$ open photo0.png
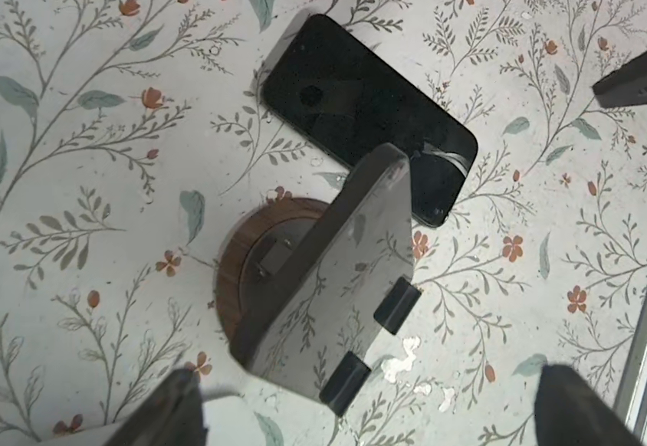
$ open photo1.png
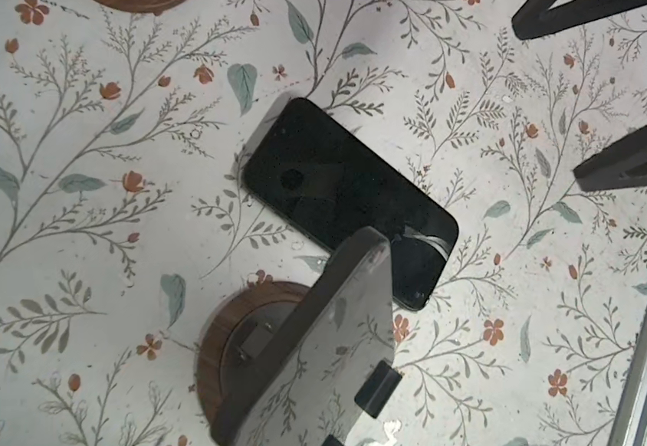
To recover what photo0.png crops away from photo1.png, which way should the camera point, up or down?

up

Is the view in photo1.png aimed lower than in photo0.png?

no

